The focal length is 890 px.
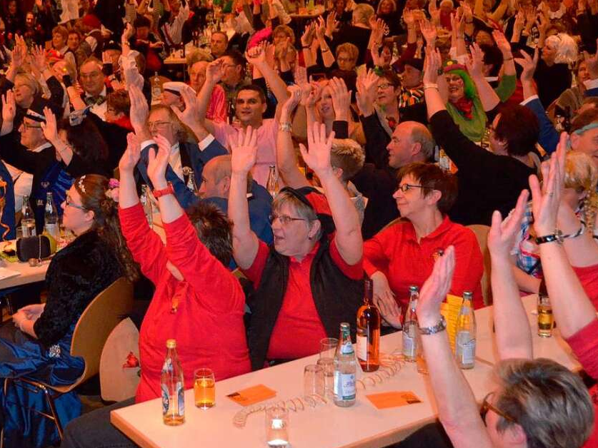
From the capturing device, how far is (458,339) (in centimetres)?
306

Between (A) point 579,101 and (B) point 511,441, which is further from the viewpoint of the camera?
(A) point 579,101

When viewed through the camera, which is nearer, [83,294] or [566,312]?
[566,312]

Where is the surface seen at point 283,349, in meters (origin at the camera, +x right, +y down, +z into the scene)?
(-0.06, 0.49, 3.45)

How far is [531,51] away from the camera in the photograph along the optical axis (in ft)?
30.2

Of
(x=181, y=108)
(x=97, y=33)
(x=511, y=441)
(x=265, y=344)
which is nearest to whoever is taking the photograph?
(x=511, y=441)

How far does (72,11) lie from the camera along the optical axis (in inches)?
579

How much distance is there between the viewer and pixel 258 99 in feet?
19.2

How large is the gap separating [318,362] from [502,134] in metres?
2.24

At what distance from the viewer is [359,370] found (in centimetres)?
304

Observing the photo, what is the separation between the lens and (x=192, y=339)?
10.2 ft

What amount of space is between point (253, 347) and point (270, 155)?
2.55 meters

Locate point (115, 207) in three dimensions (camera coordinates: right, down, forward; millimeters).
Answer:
(-788, -69, 3798)

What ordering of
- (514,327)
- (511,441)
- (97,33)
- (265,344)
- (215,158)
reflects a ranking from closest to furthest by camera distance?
(511,441)
(514,327)
(265,344)
(215,158)
(97,33)

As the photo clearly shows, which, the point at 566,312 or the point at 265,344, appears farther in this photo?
the point at 265,344

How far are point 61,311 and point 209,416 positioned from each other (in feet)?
3.88

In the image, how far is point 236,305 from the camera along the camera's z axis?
3.15 meters

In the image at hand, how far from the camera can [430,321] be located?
209cm

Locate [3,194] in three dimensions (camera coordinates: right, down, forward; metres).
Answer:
(-1.67, -0.17, 4.99)

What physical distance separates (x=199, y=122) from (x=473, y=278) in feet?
7.93

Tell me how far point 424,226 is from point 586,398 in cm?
181

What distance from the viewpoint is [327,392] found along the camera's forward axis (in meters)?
2.86

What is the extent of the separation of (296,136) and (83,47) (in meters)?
4.66
